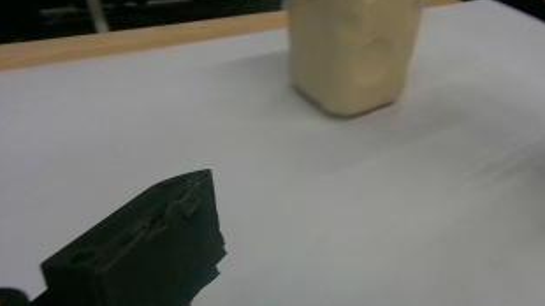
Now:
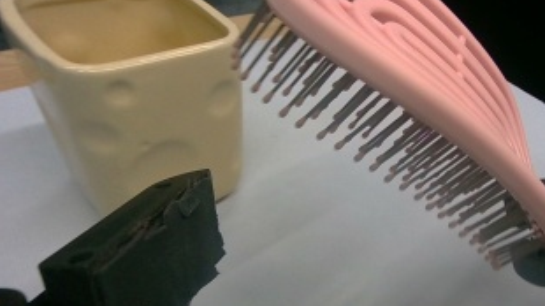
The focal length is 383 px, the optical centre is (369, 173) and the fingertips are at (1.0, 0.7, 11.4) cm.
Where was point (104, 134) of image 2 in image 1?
[352, 24]
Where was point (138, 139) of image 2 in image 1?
[368, 31]
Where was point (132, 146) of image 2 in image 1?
[364, 36]
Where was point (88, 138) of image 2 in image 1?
[342, 26]
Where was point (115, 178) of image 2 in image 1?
[346, 61]
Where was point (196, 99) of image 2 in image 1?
[402, 9]
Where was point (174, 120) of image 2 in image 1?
[388, 22]
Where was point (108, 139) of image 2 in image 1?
[353, 28]
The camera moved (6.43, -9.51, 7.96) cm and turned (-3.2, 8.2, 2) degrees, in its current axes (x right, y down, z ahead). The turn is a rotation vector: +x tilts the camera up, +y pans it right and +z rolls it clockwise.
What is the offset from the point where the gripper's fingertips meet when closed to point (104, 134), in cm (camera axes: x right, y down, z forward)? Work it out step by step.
Match in image 1: (352, 24)
Lens distortion: small
With the camera's turn undone = (352, 24) rotated by (3.2, -8.2, -2) degrees = (289, -3)
Disparity in x = 289 - 104 = 185 px
Pixels from centre = 289 - 369 = -80 px
Depth = (focal length * move right - pixels from centre * move ahead) / disparity = (383 * 6.43 - (-80) * 7.96) / 185 = (2462.69 - (-636.8)) / 185 = 3099.49 / 185 = 16.8 cm
Right of the camera = (x - centre x) * depth / focal length = (104 - 369) * 16.8 / 383 = -11.6 cm
Down from the camera = (y - centre y) * depth / focal length = (134 - 173) * 16.8 / 383 = -1.7 cm
Offset = (right, down, depth) - fingertips = (-11.6, -1.7, 16.8) - (1.0, 0.7, 11.4) = (-12.6, -2.4, 5.4) cm
If I closed now, would that point be between the fingertips? no
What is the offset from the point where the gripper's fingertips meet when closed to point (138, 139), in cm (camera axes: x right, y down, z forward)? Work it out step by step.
Match in image 1: (368, 31)
Lens distortion: small
With the camera's turn undone = (368, 31) rotated by (3.2, -8.2, -2) degrees = (307, 5)
Disparity in x = 307 - 138 = 169 px
Pixels from centre = 307 - 369 = -62 px
Depth = (focal length * move right - pixels from centre * move ahead) / disparity = (383 * 6.43 - (-62) * 7.96) / 169 = (2462.69 - (-493.52)) / 169 = 2956.21 / 169 = 17.5 cm
Right of the camera ≈ -10.7 cm
Down from the camera ≈ -1.5 cm
Offset = (right, down, depth) - fingertips = (-10.7, -1.5, 17.5) - (1.0, 0.7, 11.4) = (-11.7, -2.2, 6.1) cm
If I closed now, would that point be between the fingertips? no
